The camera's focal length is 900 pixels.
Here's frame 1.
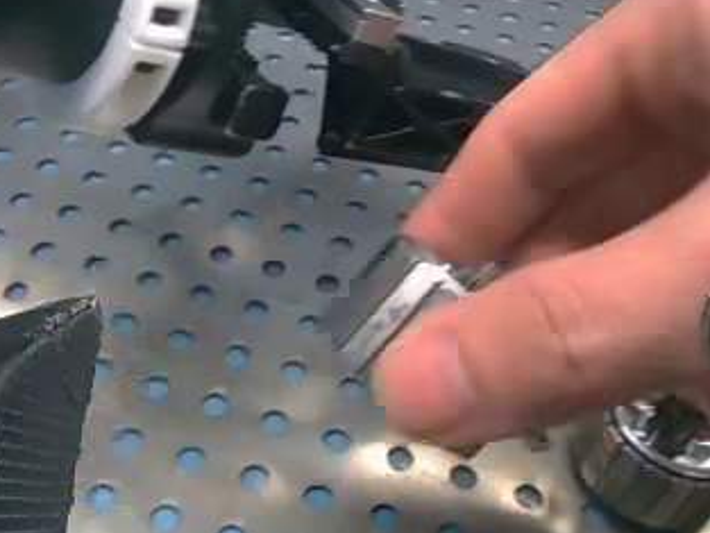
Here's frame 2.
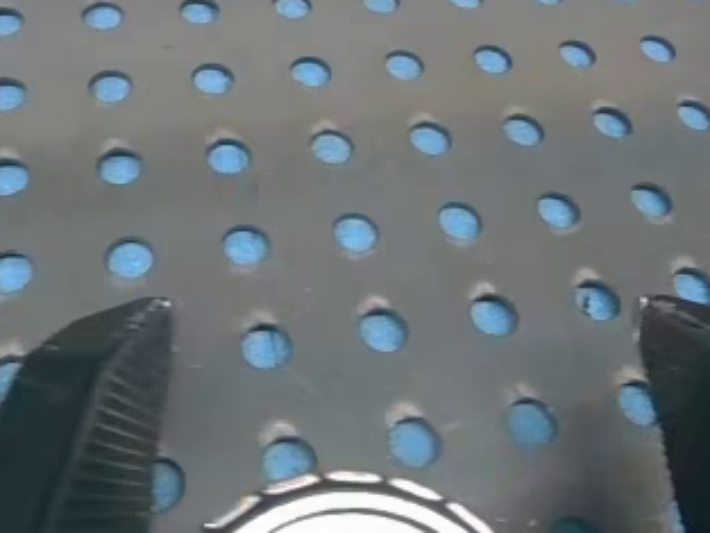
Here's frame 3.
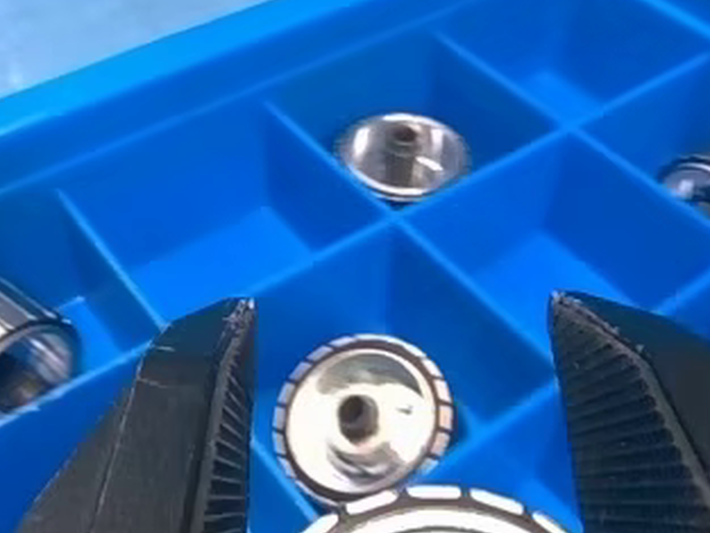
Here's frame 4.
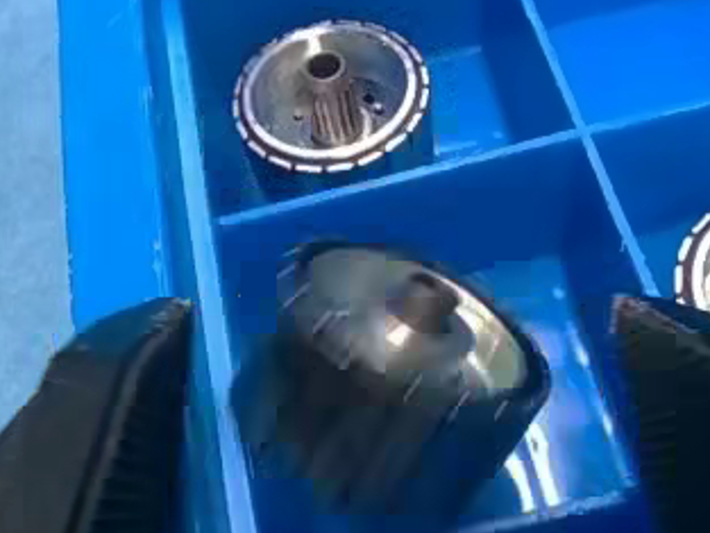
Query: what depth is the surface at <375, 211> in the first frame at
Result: 10.7 inches
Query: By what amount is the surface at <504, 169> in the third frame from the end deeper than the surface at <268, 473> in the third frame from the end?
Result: 1.4 inches
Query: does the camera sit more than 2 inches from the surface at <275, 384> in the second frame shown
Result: yes
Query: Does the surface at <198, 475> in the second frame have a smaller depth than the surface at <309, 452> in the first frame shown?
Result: yes
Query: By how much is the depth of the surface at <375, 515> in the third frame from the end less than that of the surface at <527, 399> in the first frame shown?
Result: 1.5 inches
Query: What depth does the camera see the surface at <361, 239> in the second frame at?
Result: 5.5 inches
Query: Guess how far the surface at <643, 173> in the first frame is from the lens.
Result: 6.2 inches
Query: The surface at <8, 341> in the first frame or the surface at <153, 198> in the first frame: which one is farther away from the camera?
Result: the surface at <153, 198> in the first frame
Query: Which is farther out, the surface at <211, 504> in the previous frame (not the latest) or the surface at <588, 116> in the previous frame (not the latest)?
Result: the surface at <588, 116> in the previous frame (not the latest)
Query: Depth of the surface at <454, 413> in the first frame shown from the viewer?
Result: 5.2 inches
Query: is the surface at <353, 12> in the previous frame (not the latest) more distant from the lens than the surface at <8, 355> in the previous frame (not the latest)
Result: yes
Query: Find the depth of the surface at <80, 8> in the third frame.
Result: 13.0 inches
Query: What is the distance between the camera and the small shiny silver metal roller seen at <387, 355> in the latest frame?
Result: 3.6 inches
